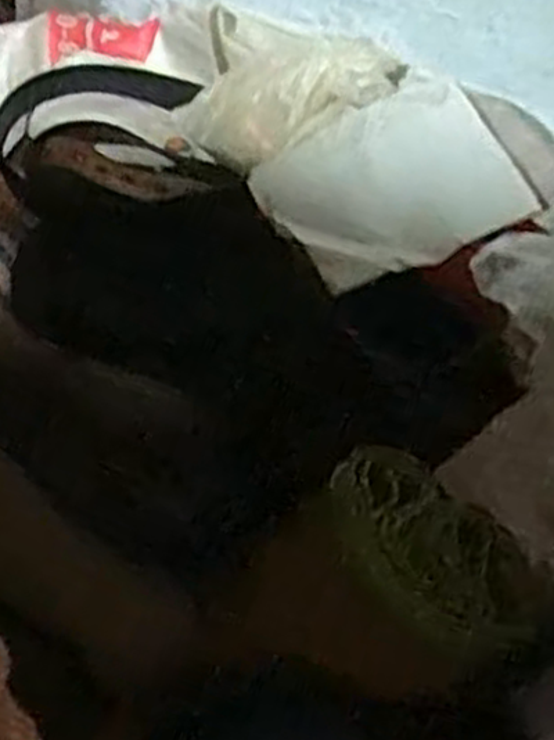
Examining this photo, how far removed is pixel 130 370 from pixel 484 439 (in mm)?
230

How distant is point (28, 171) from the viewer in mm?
735

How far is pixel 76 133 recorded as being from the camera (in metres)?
0.75

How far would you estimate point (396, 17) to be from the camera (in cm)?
70.8

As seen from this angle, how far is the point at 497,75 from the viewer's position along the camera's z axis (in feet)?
2.30

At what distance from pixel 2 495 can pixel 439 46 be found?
1.438ft

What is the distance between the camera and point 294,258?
2.164 ft

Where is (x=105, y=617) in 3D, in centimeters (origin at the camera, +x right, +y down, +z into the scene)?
(-12.9, 18.6, 77.0)

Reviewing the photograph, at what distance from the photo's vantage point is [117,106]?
31.16 inches

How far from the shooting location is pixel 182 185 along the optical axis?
71.1 cm

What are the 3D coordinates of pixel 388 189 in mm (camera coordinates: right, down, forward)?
(69, -116, 687)

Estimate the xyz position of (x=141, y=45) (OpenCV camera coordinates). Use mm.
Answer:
(-105, -248, 791)

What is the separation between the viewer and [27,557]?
30.29 inches

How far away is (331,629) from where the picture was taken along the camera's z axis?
0.72 meters

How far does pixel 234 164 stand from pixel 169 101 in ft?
0.29
